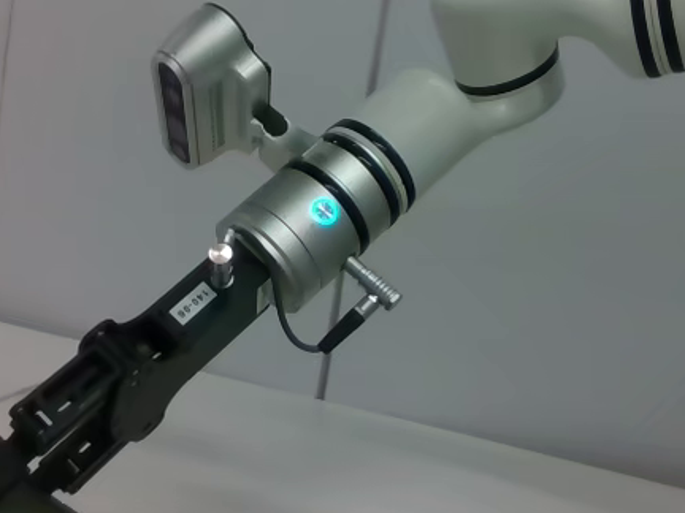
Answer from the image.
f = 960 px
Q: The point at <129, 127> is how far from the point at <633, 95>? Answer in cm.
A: ~43.8 cm
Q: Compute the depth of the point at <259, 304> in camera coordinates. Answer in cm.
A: ~47.3 cm
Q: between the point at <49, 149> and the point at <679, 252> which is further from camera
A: The point at <49, 149>
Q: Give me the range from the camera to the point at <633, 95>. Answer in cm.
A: ~76.9 cm
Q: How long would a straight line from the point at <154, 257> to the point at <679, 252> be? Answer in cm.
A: ~45.2 cm
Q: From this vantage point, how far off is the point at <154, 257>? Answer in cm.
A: ~88.8 cm
